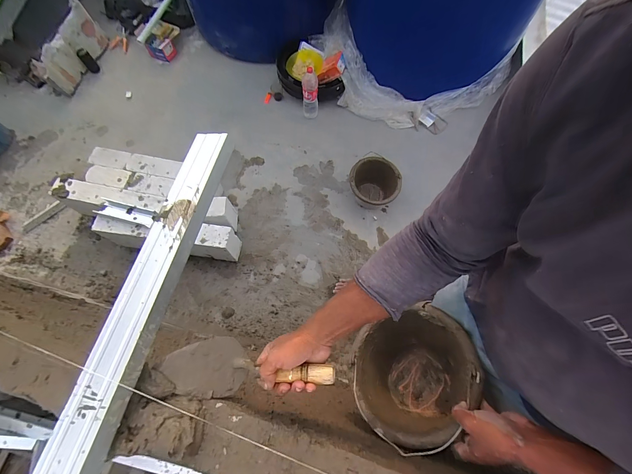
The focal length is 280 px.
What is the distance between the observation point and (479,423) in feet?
1.33

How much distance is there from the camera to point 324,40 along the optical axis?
5.435 feet

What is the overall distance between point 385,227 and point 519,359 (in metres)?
1.09

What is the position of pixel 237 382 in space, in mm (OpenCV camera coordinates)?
(-135, 249, 480)

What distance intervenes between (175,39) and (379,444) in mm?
2377

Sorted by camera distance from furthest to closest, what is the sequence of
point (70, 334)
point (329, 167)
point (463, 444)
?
point (329, 167)
point (70, 334)
point (463, 444)

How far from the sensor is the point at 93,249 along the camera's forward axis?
1359 mm

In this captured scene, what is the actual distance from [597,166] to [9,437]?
149.7 cm

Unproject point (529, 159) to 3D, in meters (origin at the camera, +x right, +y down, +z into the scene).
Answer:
(0.154, -0.055, 0.202)

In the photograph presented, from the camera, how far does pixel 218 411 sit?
1.483ft

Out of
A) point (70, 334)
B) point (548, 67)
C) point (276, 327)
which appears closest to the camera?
point (548, 67)

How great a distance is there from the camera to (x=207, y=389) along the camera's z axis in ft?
1.54

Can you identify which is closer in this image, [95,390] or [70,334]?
[95,390]

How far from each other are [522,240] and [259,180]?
1381mm

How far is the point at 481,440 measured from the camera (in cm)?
40.0

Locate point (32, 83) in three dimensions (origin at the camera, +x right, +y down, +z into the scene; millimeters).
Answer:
(-1709, -924, 1693)

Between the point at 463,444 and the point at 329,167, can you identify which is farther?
the point at 329,167

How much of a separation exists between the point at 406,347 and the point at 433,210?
46.4cm

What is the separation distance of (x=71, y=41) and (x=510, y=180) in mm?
2428

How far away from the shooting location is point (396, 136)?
1625mm

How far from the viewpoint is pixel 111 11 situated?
181.3 cm

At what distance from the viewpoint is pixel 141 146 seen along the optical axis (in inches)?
63.10

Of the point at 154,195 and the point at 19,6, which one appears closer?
the point at 154,195
